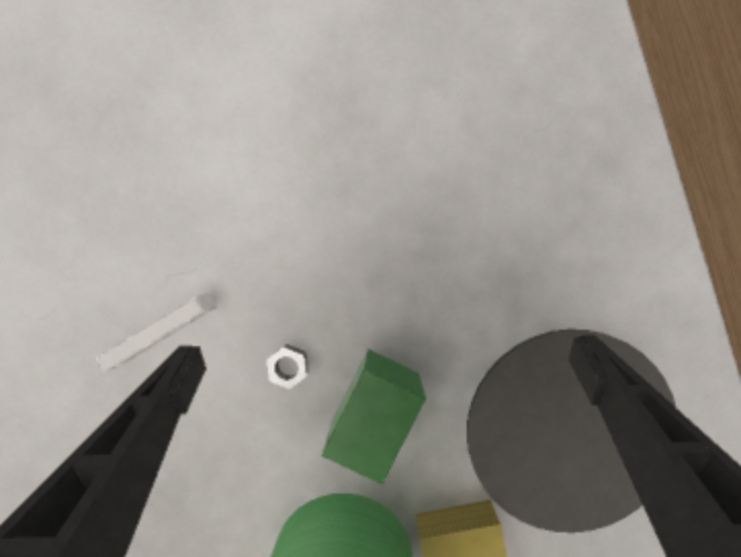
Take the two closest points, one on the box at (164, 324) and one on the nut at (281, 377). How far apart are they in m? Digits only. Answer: 0.032
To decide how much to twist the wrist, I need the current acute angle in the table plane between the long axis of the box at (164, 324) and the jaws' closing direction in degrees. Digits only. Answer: 29
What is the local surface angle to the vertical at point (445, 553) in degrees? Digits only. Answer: 90
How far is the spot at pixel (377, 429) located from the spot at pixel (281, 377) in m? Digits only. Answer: 0.054
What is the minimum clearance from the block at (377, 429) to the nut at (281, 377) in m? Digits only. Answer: 0.019
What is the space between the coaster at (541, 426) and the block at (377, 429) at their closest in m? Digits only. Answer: 0.027
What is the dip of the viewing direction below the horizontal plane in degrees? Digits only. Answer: 86
